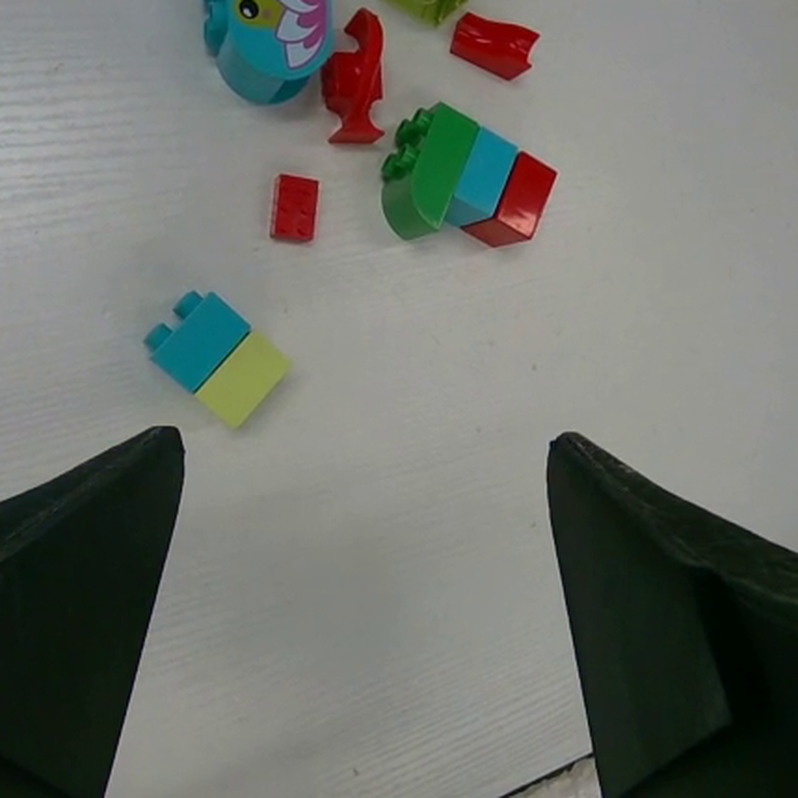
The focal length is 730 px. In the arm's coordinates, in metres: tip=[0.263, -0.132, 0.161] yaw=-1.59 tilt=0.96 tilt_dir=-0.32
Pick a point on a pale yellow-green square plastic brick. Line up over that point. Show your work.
Pale yellow-green square plastic brick: at (252, 371)
Spot straight below the gripper: (245, 414)
Offset right in the picture: about 0.002 m
Offset up in the picture: about 0.015 m
Picture right, in the arm's axes = (cos(yaw), sin(yaw)) = (cos(-1.59), sin(-1.59)) = (-0.019, -1.000)
Picture up, in the arm's axes = (-sin(yaw), cos(yaw)) = (1.000, -0.019)
Move = offset right * picture right + offset up * picture up = 0.002 * (-0.019, -1.000) + 0.015 * (1.000, -0.019) = (0.015, -0.002) m
Goal = tip + move = (0.263, -0.132) + (0.015, -0.002) = (0.278, -0.134) m
Length of the move = sqrt(0.015^2 + (-0.002)^2) = 0.015 m
Lined up before the move (within 0.02 m)? 0.015 < 0.02, so yes
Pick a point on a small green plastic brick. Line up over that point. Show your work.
Small green plastic brick: at (421, 173)
Spot straight below the gripper: (245, 414)
Offset right in the picture: about 0.065 m
Offset up in the picture: about 0.091 m
Picture right, in the arm's axes = (cos(yaw), sin(yaw)) = (cos(-1.59), sin(-1.59)) = (-0.019, -1.000)
Picture up, in the arm's axes = (-sin(yaw), cos(yaw)) = (1.000, -0.019)
Move = offset right * picture right + offset up * picture up = 0.065 * (-0.019, -1.000) + 0.091 * (1.000, -0.019) = (0.090, -0.067) m
Goal = tip + move = (0.263, -0.132) + (0.090, -0.067) = (0.353, -0.199) m
Length of the move = sqrt(0.090^2 + (-0.067)^2) = 0.112 m
Lined up before the move (within 0.02 m)? 0.112 >= 0.02, so no
